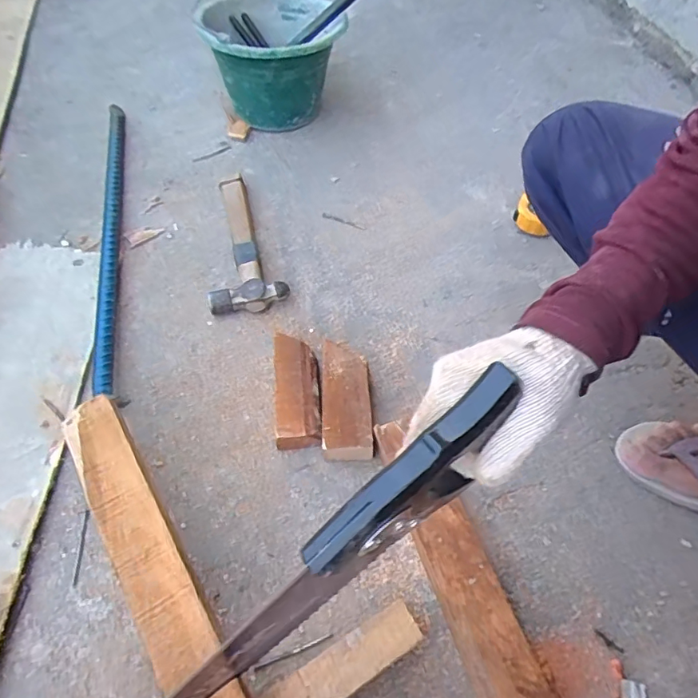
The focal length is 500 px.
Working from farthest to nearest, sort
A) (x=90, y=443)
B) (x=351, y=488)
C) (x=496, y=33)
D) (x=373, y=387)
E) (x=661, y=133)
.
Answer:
1. (x=496, y=33)
2. (x=373, y=387)
3. (x=351, y=488)
4. (x=90, y=443)
5. (x=661, y=133)

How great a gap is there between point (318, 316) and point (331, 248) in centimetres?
13.3

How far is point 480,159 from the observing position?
0.900m

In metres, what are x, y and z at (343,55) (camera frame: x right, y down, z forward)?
(-0.013, -0.635, 1.086)

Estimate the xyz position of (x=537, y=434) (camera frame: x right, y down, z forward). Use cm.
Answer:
(11.5, 5.2, 30.6)

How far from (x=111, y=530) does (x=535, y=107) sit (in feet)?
3.349

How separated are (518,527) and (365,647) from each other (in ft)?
0.682

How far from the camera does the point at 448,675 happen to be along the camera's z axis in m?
0.457

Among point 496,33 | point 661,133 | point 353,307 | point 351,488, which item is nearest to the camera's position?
point 661,133

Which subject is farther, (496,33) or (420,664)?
(496,33)

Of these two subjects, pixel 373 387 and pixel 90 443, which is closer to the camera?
pixel 90 443

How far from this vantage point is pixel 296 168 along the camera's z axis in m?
0.877

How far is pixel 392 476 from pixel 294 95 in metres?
0.794

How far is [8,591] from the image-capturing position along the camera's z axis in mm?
483

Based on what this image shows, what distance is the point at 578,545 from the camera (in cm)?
52.1

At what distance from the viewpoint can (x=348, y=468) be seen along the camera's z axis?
1.880 ft

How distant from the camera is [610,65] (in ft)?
3.410

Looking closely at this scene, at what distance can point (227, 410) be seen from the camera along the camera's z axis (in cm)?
61.8

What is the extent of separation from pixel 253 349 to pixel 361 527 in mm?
403

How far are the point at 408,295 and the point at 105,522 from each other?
1.531 feet

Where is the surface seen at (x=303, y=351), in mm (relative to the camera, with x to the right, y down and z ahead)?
(-57, 4, 630)

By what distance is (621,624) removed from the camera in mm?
478
